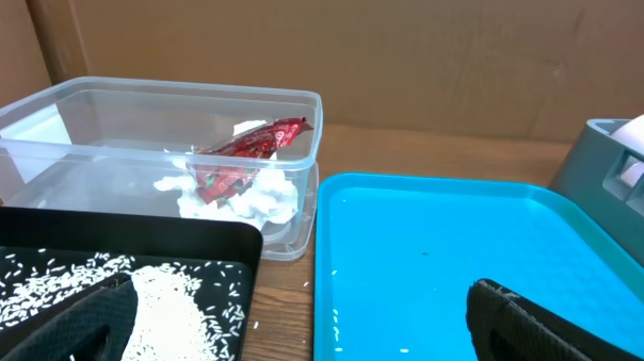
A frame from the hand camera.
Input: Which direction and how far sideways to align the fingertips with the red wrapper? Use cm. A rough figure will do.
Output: left by 7cm
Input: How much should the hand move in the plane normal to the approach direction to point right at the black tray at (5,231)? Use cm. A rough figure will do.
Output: left by 27cm / down by 12cm
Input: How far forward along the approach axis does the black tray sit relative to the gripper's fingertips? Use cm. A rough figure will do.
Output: around 19cm
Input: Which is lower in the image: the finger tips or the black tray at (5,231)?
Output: the finger tips
